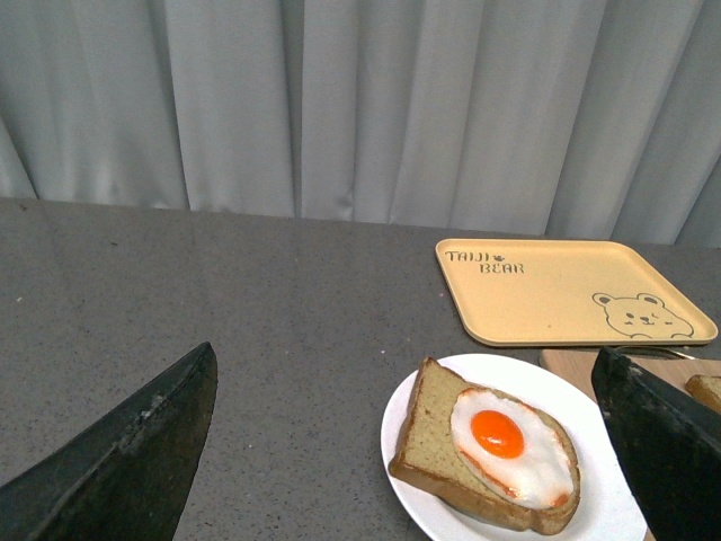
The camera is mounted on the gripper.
Q: To center the gripper on the egg slice at column 496, row 451, go left or right?
(1) left (2) right
A: (2) right
Q: my fingertips and the plate at column 394, row 426, less than 190 mm apart?
(1) No (2) Yes
A: (1) No
Q: How far ahead of the fingertips, along the approach axis, is the egg slice at column 496, row 451?
(1) 147 mm (2) 83 mm
A: (1) 147 mm
